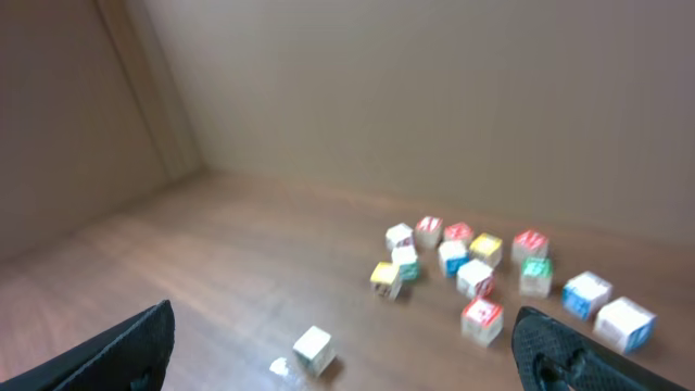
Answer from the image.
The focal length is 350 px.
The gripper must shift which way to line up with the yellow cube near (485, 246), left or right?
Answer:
right
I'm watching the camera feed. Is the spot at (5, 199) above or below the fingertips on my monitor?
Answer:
above
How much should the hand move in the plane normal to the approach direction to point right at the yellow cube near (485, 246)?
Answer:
0.185 meters right, 0.184 meters down
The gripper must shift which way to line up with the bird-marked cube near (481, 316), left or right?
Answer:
right
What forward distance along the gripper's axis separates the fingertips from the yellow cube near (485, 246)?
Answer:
0.324 meters
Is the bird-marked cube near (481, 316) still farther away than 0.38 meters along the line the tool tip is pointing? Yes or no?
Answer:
no
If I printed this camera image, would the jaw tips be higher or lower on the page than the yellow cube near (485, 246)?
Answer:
lower
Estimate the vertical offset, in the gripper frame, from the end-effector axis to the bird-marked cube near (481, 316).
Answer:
0.197 meters down
